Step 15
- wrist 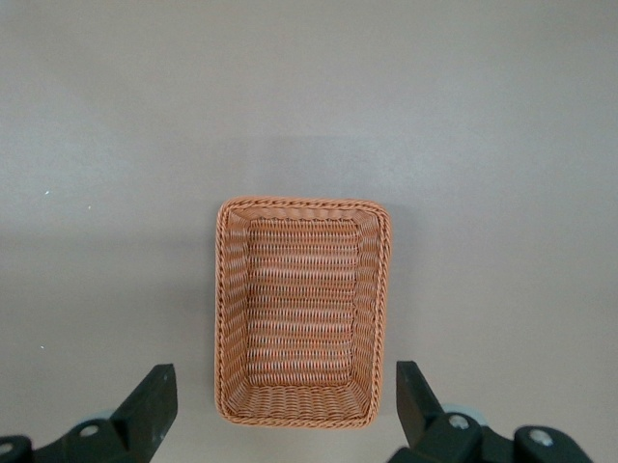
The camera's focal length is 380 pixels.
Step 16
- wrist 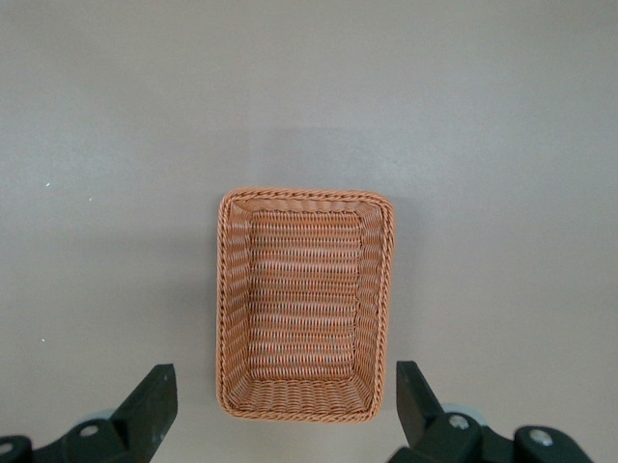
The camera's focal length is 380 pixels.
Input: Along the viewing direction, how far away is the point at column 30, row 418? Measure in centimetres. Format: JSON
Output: {"estimate_cm": 61.2}
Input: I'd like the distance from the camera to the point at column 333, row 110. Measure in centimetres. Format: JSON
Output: {"estimate_cm": 56.0}
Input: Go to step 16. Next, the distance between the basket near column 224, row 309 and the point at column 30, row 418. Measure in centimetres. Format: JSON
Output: {"estimate_cm": 39.9}
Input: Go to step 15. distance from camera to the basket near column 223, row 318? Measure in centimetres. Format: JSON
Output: {"estimate_cm": 54.3}
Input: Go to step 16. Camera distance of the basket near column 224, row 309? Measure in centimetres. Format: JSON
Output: {"estimate_cm": 53.7}
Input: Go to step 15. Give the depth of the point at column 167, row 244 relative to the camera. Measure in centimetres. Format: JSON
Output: {"estimate_cm": 58.8}
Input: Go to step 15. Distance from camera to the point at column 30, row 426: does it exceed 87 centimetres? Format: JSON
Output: {"estimate": false}
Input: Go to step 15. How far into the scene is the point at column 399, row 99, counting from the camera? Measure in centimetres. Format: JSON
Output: {"estimate_cm": 56.2}
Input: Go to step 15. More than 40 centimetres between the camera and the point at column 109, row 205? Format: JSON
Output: {"estimate": true}
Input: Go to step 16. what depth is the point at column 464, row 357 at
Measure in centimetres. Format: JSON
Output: {"estimate_cm": 59.4}
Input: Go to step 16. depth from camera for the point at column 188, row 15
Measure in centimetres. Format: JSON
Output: {"estimate_cm": 54.9}
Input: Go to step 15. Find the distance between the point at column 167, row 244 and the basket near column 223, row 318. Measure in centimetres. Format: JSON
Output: {"estimate_cm": 15.2}
